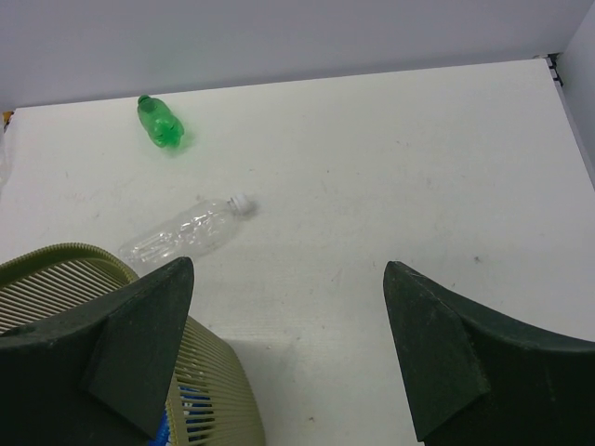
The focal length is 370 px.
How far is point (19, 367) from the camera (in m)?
0.054
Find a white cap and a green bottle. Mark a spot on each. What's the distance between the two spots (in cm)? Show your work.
White cap: pixel (240, 202), depth ≈ 57.3 cm
Green bottle: pixel (164, 127), depth ≈ 63.5 cm
Difference across the image ≈ 19.5 cm
Depth difference = 63.5 − 57.3 = 6.2 cm
Straight-line distance = √(difference across the image² + depth difference²) = √(19.5² + 6.2²) = 20.5 cm
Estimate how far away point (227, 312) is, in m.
0.538
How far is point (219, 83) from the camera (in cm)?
74.3
